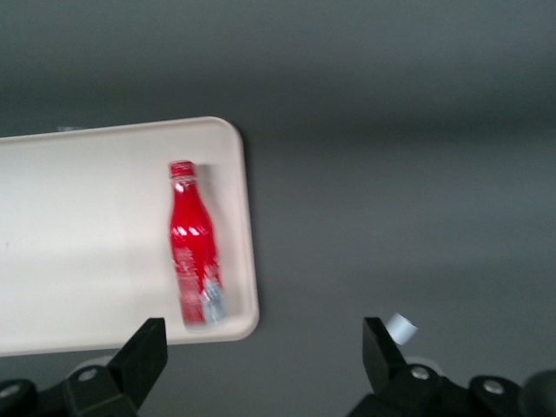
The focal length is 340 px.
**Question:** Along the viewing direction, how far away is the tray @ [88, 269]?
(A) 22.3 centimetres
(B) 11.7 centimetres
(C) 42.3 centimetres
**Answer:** C

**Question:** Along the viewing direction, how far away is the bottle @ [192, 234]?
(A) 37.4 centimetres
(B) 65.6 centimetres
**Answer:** A

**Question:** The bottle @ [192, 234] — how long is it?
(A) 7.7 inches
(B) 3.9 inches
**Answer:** A

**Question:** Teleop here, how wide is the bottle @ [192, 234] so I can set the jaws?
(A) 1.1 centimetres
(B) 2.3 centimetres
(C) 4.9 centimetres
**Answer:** C

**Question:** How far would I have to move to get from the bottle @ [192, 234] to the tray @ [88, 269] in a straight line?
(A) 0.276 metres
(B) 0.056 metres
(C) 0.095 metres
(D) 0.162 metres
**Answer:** D

